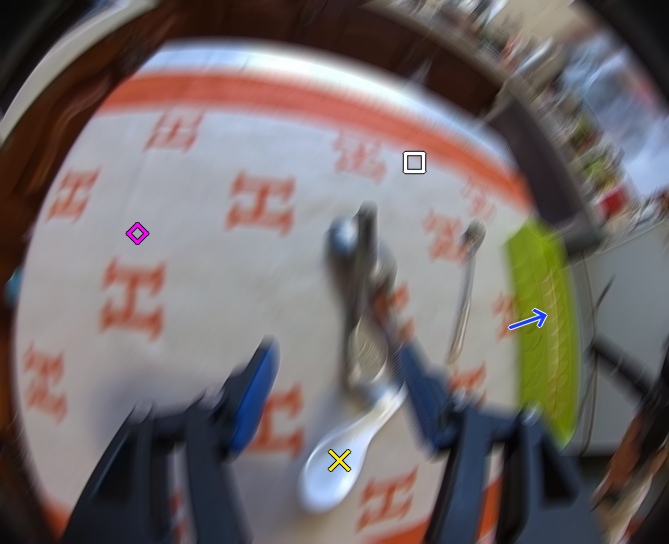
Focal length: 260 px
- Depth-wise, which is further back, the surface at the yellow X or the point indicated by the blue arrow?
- The point indicated by the blue arrow lies farther out.
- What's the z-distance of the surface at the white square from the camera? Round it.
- The surface at the white square sits about 25 centimeters away.
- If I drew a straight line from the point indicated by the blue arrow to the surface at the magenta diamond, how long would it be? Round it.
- Best guess: 38 centimeters.
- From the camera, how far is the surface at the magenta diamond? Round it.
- 14 centimeters from the camera.
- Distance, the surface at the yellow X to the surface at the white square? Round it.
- It's about 28 centimeters.
